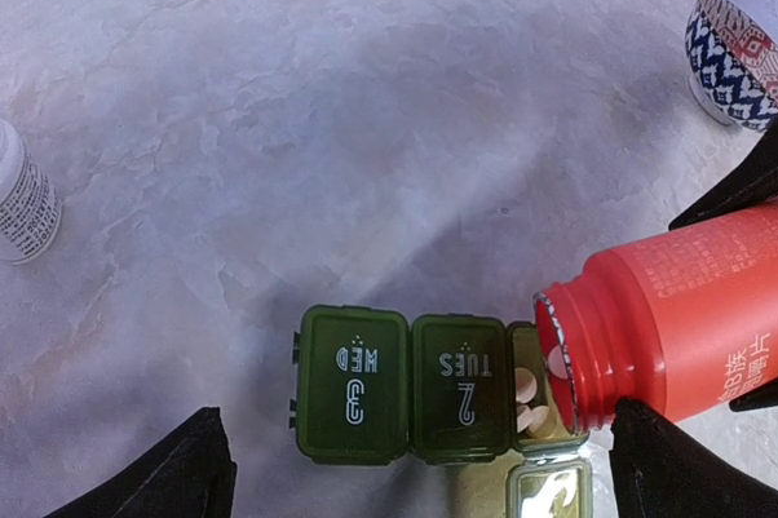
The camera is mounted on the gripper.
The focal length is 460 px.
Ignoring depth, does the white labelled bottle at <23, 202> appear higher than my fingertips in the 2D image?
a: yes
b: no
a
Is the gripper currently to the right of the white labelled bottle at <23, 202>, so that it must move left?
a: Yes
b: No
a
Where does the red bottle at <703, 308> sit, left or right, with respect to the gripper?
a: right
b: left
a
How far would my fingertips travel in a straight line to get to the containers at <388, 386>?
0.7 inches
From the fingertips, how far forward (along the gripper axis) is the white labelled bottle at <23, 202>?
1.2 inches
